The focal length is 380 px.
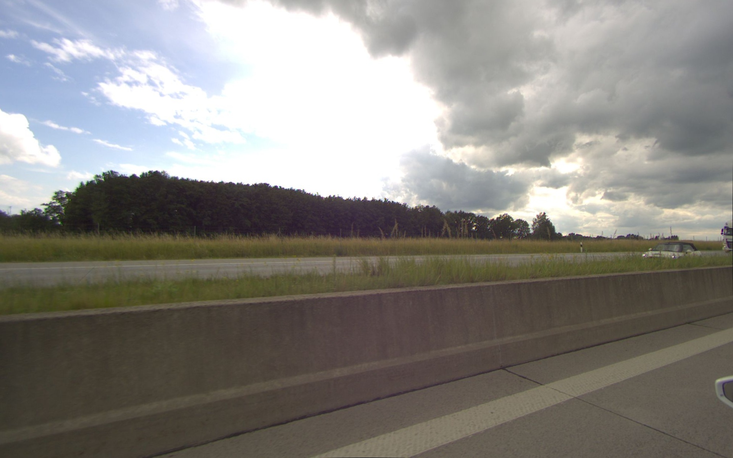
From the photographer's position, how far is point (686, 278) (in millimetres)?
7230

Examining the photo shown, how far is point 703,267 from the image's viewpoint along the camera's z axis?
7.67 m

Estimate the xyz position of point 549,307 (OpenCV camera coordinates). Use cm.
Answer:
(234, 95, 488)

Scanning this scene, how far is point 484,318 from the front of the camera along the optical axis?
13.9 ft

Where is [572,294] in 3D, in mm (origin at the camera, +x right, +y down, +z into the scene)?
(2824, 838, 5213)

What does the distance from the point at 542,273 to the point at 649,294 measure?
2.57 meters

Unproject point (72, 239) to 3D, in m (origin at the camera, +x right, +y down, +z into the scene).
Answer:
(-16.31, 0.41, 20.65)

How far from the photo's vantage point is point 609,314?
5612mm

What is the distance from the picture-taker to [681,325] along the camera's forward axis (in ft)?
20.5

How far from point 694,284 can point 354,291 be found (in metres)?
7.56

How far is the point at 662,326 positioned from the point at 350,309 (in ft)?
19.1

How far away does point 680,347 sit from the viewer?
5046mm

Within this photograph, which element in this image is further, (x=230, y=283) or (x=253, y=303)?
(x=230, y=283)

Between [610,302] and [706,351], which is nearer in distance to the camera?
[706,351]

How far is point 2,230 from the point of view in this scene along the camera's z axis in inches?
753

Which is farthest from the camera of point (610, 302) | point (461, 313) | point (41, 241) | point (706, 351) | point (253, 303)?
point (41, 241)

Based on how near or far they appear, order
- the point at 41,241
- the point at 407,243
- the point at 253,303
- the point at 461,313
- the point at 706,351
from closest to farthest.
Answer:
the point at 253,303, the point at 461,313, the point at 706,351, the point at 41,241, the point at 407,243

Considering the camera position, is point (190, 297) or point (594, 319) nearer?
point (190, 297)

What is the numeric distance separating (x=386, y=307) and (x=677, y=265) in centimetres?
687

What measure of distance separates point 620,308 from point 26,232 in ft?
87.0

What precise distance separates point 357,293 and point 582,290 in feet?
11.9

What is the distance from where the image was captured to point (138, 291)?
326cm

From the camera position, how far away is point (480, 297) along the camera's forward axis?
13.9 feet
